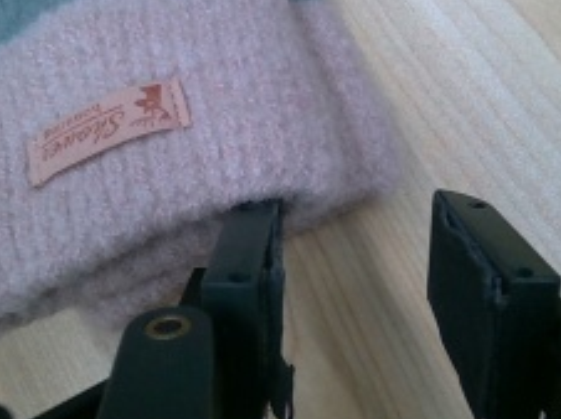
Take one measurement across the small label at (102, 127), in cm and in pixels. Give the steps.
Actual size ≈ 3.3 cm
Edge pixels: (31, 156), (181, 97)
Size in the image = √((181 − 31)² + (156 − 97)²) = 161 px
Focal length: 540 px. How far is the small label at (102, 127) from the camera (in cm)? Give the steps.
Depth = focal length × actual size / size in the image = 540 × 3.3 / 161 = 11.1 cm
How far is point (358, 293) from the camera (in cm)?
12.8
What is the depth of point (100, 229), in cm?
10.2
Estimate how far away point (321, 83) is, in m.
0.109
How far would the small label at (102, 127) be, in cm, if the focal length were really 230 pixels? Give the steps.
Depth = focal length × actual size / size in the image = 230 × 3.3 / 161 = 4.7 cm
